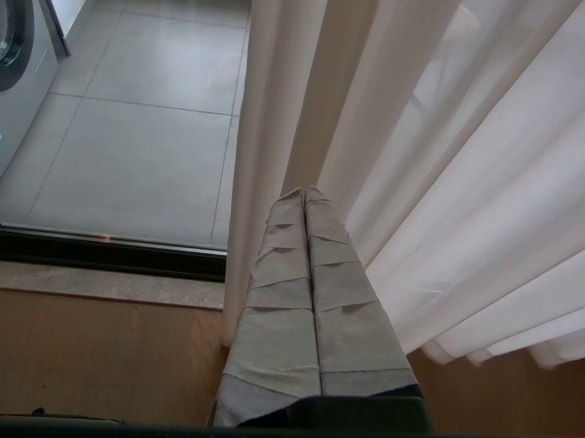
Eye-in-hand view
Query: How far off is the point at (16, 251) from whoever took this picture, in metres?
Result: approximately 1.17 m
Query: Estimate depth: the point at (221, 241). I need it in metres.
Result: approximately 1.30 m
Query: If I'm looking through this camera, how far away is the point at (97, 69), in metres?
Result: approximately 1.62 m
